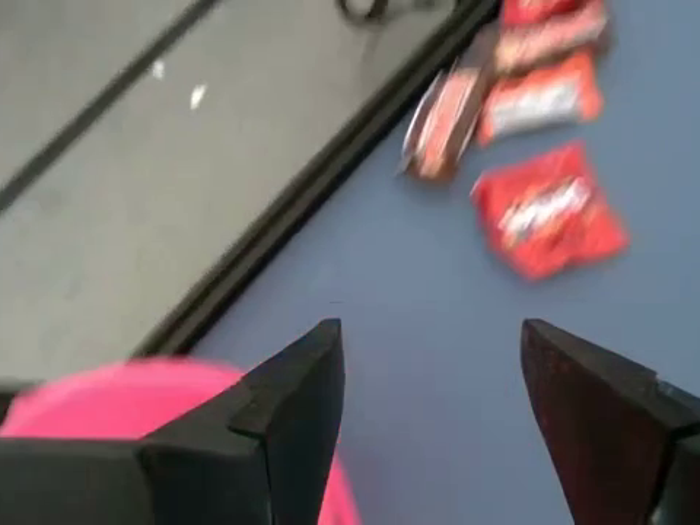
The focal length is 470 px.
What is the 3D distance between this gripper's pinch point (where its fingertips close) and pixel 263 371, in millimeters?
44

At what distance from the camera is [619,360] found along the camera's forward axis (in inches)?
3.04

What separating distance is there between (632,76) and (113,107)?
1.474 meters

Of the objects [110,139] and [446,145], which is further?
[110,139]

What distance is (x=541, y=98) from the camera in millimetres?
294

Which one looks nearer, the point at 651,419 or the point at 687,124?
the point at 651,419

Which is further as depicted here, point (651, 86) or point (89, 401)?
point (651, 86)

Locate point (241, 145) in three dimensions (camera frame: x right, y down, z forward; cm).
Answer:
(-29.3, -32.0, 131.8)

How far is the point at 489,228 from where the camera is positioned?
0.286 metres

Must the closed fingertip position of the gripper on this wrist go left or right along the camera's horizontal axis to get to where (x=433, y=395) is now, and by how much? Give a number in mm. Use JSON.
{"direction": "right", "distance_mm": 29}

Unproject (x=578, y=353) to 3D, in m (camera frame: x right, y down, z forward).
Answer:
(0.041, 0.016, 0.080)

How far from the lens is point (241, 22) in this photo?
1441 millimetres

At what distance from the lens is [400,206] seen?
0.309 metres

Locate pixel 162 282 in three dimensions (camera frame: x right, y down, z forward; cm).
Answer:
(-47.6, 5.0, 125.0)

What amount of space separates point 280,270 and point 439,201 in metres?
0.112

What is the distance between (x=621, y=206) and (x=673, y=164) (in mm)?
45

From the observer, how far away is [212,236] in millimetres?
1257

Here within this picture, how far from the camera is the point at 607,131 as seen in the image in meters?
0.297

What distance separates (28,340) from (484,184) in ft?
4.470

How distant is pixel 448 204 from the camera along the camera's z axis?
0.994ft

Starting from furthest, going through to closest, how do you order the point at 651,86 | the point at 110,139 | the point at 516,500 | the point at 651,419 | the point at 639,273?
the point at 110,139, the point at 651,86, the point at 639,273, the point at 516,500, the point at 651,419

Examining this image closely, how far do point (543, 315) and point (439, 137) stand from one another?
0.417 ft

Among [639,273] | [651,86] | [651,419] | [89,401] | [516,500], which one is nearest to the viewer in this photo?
[651,419]

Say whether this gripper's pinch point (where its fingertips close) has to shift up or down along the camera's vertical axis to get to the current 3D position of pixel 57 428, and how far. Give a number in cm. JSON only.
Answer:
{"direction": "down", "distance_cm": 4.4}

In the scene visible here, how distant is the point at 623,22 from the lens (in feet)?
1.040

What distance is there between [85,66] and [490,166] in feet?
5.212

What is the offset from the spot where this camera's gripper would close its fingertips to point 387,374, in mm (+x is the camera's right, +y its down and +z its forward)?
(3, 46, 172)
